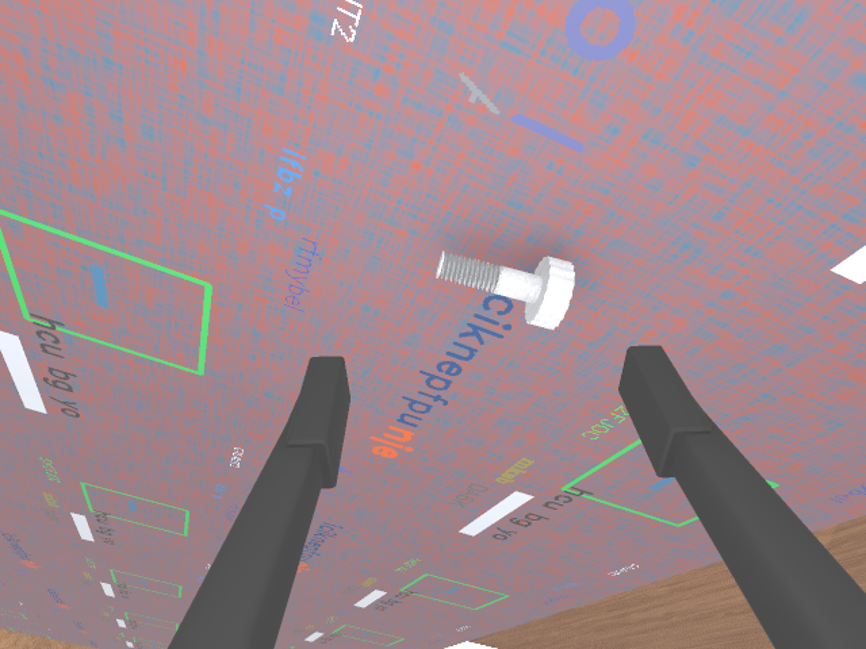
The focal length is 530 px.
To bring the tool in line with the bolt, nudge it right.
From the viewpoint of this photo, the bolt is 14.1 cm away.
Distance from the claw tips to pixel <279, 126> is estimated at 7.8 cm.
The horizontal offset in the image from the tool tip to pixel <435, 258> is 1.0 cm to the left.
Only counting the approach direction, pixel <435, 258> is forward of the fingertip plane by 5.1 cm.
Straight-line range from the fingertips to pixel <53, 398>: 24.2 cm.
